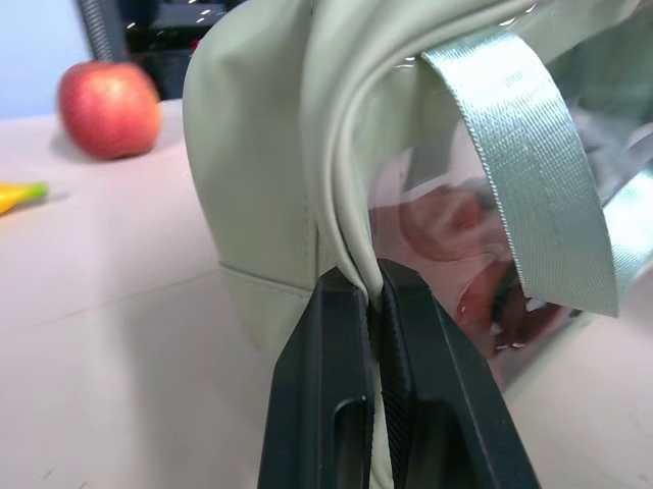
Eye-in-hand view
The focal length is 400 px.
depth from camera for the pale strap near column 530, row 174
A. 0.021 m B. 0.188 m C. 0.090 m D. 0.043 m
C.
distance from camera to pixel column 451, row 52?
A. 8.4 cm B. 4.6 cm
A.
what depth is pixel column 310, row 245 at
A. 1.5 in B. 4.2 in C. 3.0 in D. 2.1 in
B.
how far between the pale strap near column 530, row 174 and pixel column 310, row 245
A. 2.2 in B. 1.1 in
A.
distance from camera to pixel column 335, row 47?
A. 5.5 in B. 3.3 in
B.
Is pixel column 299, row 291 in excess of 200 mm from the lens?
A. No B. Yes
A.
